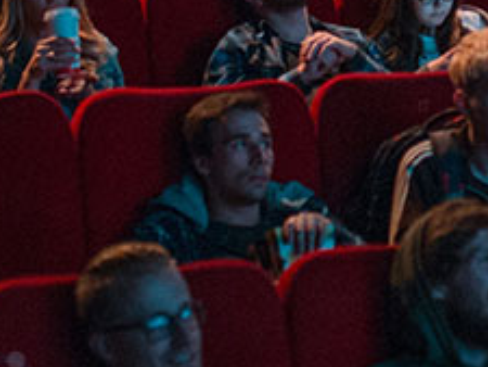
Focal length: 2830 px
How long would the black-framed glasses at (161, 322) be if I held it up to a ruler? Give it in meters. Roughly 0.15 meters
Out of the black-framed glasses at (161, 322) and the audience member at (237, 194), which one is the farther away? The audience member
